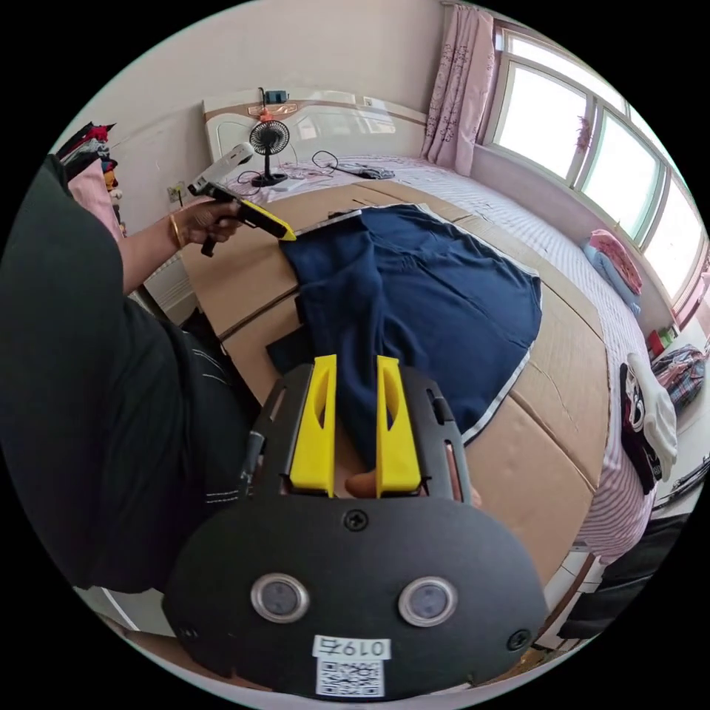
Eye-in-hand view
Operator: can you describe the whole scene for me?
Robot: it's a fisheye view of a bedroom, with flattened cardboard laid over a bed and a dark blue garment with white trim spread on top. a person in dark clothes on the left is holding a black and yellow gripper at the garment's edge, and another gripper with yellow jaws is in the foreground. there's a small black fan near the headboard, and windows with a pink curtain on the right.
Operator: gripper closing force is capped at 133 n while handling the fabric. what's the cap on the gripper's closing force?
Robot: 133 n
Operator: Out of the point at (175, 319) and the point at (220, 480), which one is the farther away? Answer in a sentence.
Robot: I think the point at (175, 319).
Operator: What is the distance between the camera and the dark blue athletic skirt seen at (421, 297)? (Unit: millimeters) Tell me briefly.
Robot: 342 millimeters, roughly.
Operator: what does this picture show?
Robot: someone using handheld grippers with yellow tips on a dark blue garment laid out on cardboard over a bed.
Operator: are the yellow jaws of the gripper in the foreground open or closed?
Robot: they're open, with a gap between them.
